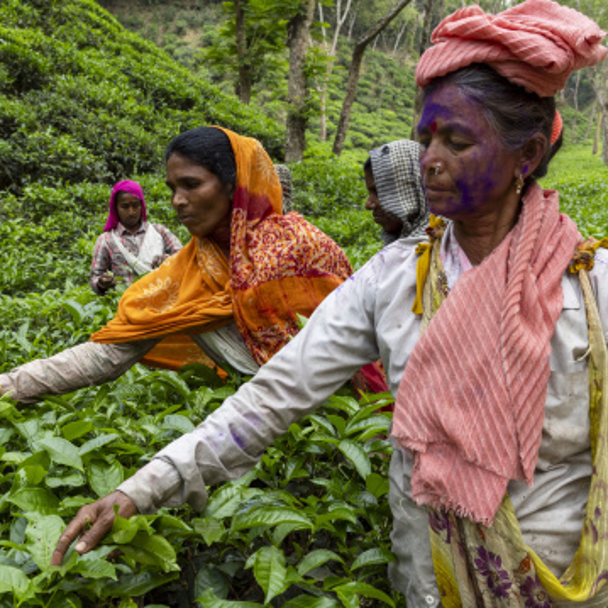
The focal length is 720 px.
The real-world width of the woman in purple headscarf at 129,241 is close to 0.38 m.
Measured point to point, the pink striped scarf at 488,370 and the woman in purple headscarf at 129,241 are 2.76 m apart.
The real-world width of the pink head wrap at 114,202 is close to 0.22 m.
